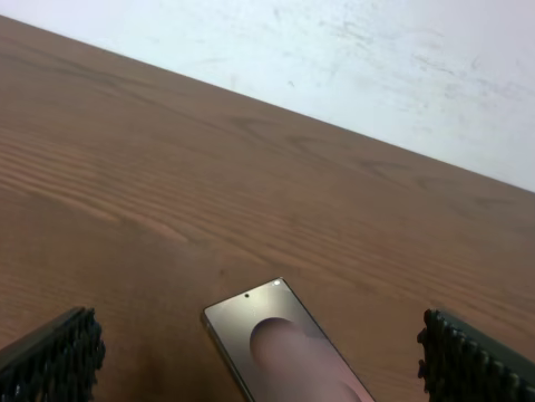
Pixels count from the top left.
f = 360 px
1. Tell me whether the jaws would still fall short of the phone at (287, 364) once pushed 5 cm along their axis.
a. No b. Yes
b
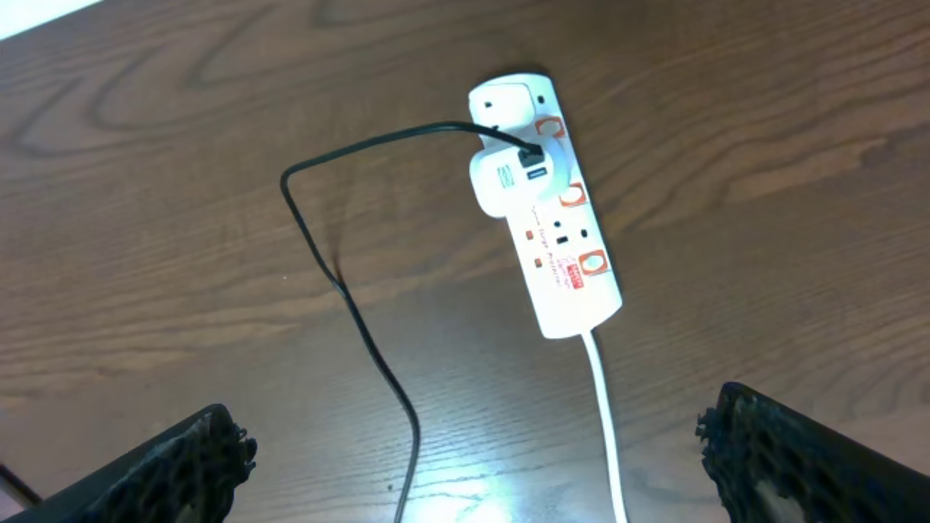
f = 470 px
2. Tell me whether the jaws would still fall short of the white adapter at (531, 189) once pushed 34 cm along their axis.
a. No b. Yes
a
